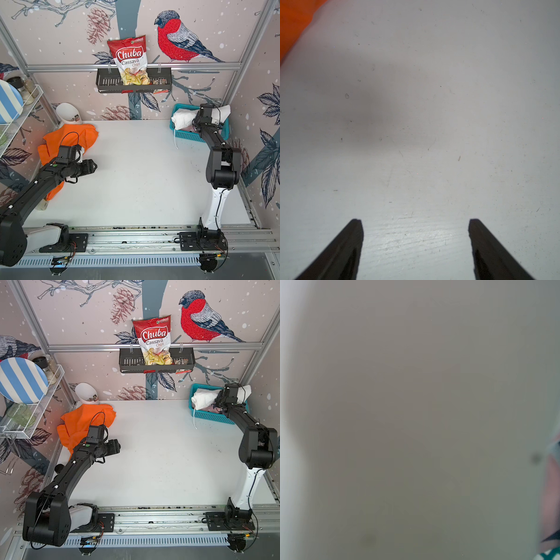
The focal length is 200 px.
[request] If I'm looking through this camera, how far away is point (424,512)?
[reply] Roughly 130 millimetres from the viewpoint.
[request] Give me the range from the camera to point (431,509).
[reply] Point (431,509) sits about 133 millimetres away.
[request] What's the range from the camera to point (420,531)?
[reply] 128 millimetres, roughly.
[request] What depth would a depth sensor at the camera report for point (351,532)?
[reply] Point (351,532) sits about 122 millimetres away.
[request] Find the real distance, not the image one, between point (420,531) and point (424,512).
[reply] 10 millimetres or so.
